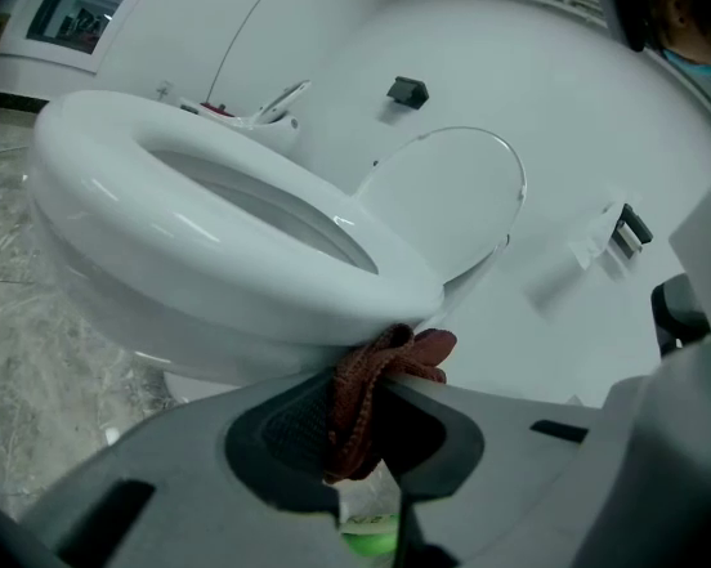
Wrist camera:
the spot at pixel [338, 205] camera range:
36.9 cm
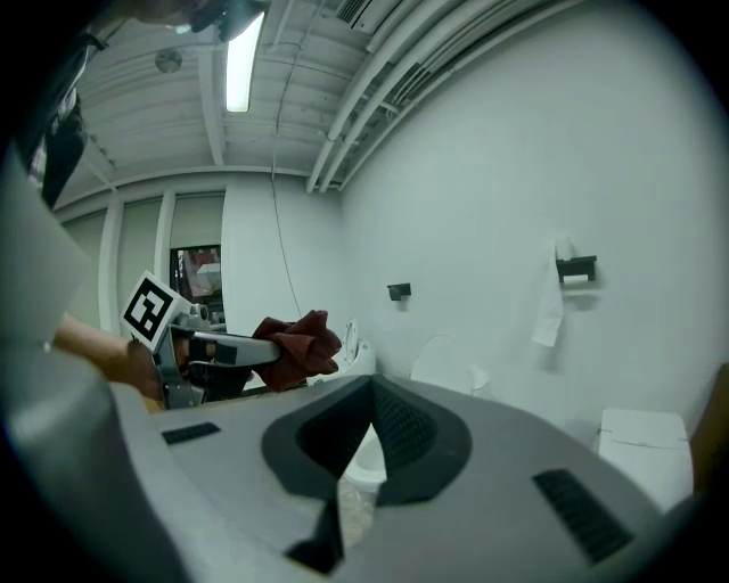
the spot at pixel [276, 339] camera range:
18.5 cm
